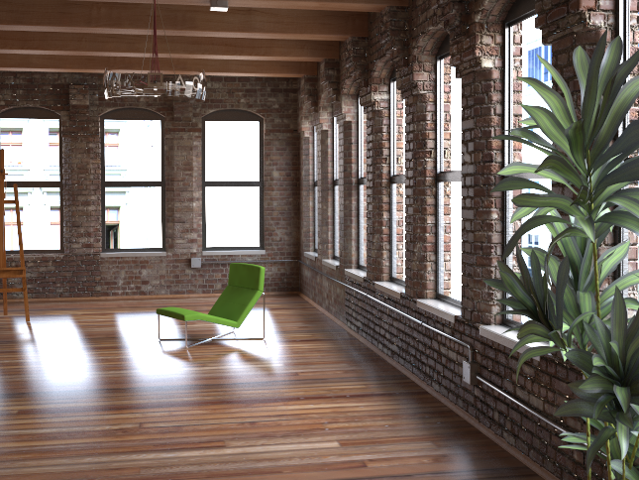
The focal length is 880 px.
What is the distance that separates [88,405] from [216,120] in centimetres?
747

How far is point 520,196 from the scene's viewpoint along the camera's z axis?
2722mm

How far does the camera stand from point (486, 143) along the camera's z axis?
5.81 metres

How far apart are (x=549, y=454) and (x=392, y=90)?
4.65 m

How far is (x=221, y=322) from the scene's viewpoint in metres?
9.13

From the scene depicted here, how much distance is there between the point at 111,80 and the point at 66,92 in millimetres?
6505

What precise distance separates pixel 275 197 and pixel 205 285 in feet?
5.58

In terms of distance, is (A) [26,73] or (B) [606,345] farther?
(A) [26,73]

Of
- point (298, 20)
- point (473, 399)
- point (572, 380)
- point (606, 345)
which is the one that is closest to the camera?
point (606, 345)

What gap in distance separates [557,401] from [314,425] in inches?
73.5

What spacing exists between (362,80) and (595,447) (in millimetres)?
6404

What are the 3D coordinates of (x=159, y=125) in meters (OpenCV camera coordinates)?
(-2.42, -1.73, 13.30)

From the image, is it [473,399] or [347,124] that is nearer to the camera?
[473,399]

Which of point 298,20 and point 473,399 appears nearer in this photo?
point 473,399

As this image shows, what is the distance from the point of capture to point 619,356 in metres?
2.79

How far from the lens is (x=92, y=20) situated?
822 centimetres

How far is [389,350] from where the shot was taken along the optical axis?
26.9 ft

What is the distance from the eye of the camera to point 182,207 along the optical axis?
1325 cm

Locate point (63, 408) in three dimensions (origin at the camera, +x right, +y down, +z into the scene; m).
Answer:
(-1.88, 1.23, 6.53)

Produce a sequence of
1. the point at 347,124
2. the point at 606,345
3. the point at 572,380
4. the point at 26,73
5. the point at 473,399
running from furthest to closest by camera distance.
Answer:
the point at 26,73
the point at 347,124
the point at 473,399
the point at 572,380
the point at 606,345

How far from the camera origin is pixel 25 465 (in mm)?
5176

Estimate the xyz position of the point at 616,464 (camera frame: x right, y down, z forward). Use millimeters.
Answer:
(1039, 784, 3063)

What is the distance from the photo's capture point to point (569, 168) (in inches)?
110
